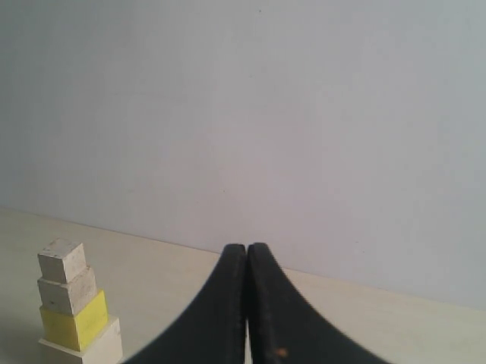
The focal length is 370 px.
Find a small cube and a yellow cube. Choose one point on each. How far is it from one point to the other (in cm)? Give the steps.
Small cube: pixel (63, 259), depth ≈ 47.5 cm
Yellow cube: pixel (73, 333), depth ≈ 51.4 cm
Difference across the image ≈ 11.0 cm
Depth difference = 51.4 − 47.5 = 3.9 cm
Total distance = √(difference across the image² + depth difference²) = √(11.0² + 3.9²) = 11.7 cm
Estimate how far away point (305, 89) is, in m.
0.69
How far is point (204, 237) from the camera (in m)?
0.90
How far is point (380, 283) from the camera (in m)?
0.78
